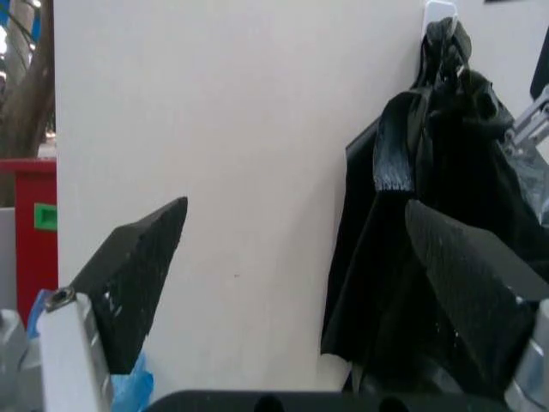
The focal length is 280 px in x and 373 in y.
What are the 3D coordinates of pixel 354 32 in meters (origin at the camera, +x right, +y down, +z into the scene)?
(0.133, -0.215, 0.449)

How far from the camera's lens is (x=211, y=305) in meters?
0.502

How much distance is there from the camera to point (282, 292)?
50.1 cm

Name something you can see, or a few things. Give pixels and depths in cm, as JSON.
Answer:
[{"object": "garbage bag", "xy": [463, 163], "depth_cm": 39.4}]

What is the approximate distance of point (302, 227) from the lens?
48.7 cm

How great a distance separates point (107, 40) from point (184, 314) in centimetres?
36.6

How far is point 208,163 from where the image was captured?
0.470 metres

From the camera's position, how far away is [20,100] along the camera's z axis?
69.9cm

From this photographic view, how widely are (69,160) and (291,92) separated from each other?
0.383 meters

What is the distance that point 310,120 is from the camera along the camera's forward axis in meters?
0.466

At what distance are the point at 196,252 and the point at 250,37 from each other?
0.286 metres

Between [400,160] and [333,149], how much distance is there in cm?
13.6

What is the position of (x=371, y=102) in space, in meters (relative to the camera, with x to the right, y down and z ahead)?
(0.165, -0.134, 0.464)

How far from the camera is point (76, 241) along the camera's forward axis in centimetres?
48.3

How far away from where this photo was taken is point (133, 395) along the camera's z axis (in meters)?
0.482
